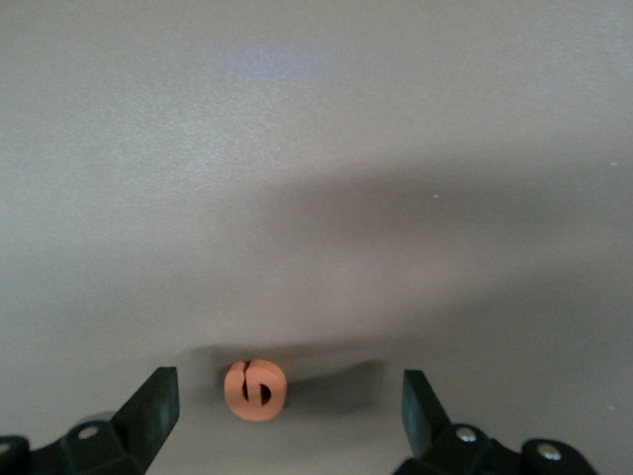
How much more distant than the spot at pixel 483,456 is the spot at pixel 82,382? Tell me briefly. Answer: by 75 mm
